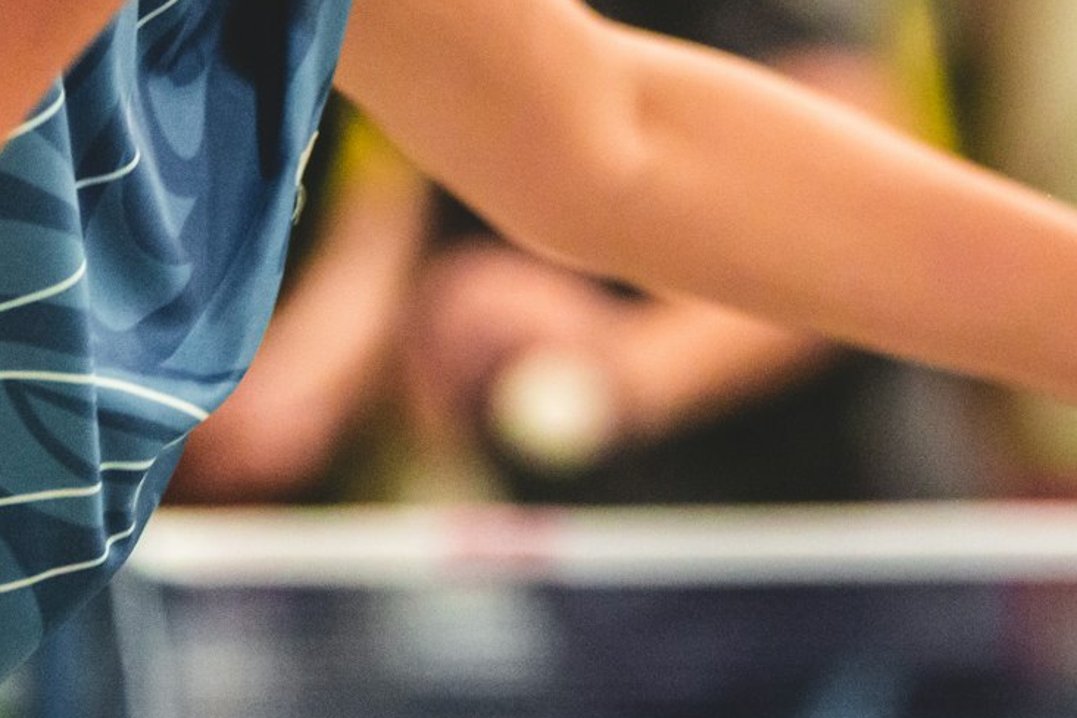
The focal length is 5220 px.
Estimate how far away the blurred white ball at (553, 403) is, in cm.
598.4
